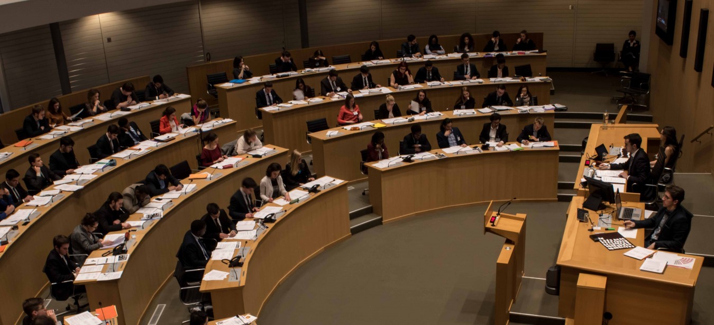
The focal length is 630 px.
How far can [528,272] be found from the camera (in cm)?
829

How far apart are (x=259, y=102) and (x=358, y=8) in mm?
7562

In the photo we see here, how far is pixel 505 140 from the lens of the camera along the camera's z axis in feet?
35.9

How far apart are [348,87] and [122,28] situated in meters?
5.74

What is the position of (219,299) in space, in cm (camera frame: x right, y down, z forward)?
(-145, 144, 662)

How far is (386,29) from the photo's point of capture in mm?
19484

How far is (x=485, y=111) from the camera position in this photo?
1202 cm

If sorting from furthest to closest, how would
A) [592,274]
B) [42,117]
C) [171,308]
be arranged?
[42,117] → [171,308] → [592,274]

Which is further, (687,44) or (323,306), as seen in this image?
(687,44)

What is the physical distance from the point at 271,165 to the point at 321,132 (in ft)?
8.41

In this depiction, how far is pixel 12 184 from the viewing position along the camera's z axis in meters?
8.57

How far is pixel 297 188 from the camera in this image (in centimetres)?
912

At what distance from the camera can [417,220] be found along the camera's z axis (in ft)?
33.5

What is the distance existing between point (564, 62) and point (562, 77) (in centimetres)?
114

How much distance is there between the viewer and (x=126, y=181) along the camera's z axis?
9.88 meters

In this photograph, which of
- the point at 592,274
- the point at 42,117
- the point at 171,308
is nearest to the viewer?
the point at 592,274

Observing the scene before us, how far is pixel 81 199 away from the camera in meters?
8.88

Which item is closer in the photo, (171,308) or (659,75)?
(171,308)

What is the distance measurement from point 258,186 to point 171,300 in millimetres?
2113

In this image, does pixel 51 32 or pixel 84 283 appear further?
pixel 51 32

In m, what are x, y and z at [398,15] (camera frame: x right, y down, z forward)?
(1.29, -4.55, 19.44)

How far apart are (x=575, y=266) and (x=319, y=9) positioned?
14.0m

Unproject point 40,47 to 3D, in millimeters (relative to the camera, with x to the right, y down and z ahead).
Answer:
(-7101, -2581, 14062)
